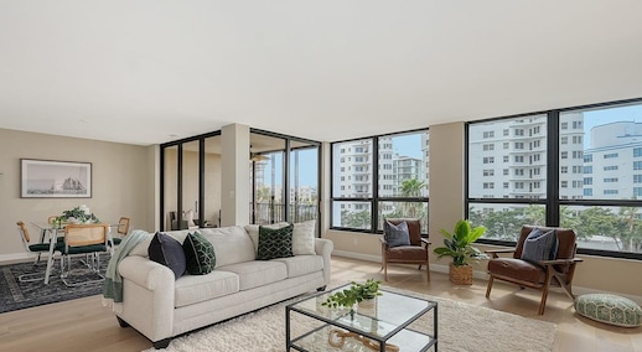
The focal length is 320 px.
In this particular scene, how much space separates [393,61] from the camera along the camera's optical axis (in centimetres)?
280

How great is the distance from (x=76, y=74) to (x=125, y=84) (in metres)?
0.41

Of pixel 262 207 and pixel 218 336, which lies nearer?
pixel 218 336

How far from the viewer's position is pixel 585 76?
3.05 m

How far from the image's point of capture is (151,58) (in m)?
2.85

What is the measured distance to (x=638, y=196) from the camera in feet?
11.9

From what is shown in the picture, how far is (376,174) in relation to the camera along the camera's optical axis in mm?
6237

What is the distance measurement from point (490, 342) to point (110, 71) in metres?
4.15

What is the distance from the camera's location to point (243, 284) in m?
3.07

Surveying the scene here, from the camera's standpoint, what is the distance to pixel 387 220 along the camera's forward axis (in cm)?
511

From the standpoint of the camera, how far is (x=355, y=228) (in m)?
6.53

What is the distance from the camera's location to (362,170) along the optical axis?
647cm

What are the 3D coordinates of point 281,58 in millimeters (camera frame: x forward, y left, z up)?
(2792, 324, 990)

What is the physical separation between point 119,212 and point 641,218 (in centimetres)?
900

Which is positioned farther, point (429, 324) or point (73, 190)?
point (73, 190)

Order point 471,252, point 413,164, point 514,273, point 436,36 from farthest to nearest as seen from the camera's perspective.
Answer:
1. point 413,164
2. point 471,252
3. point 514,273
4. point 436,36

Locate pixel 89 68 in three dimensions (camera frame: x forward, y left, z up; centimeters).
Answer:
(308, 211, 97)

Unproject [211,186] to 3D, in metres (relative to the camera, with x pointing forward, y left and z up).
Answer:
(6.22, 2.08, -0.21)

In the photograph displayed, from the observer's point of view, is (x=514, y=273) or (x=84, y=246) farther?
(x=84, y=246)

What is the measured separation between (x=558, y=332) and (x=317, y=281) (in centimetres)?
245

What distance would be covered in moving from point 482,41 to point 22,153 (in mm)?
7599

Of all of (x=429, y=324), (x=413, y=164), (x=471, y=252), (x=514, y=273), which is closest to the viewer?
(x=429, y=324)

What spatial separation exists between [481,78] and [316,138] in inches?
148
